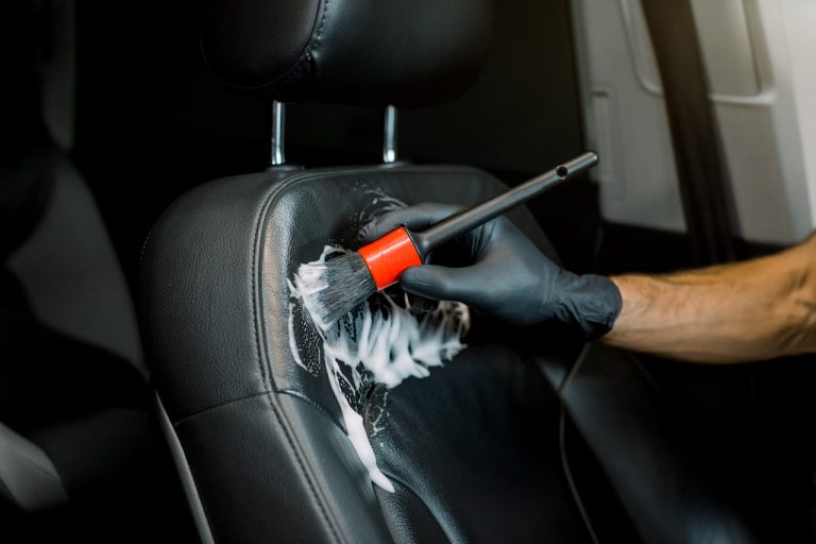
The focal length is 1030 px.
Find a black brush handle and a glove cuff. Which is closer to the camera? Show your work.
Black brush handle: pixel (498, 204), depth ≈ 71.3 cm
Glove cuff: pixel (590, 304), depth ≈ 83.9 cm
Comparison: 71.3 < 83.9
Answer: black brush handle
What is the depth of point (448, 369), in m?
0.798
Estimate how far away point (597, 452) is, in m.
0.864
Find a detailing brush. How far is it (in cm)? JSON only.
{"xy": [410, 248], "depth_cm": 68.3}
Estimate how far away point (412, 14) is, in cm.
73.2
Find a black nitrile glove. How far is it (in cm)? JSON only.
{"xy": [505, 274], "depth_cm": 76.6}
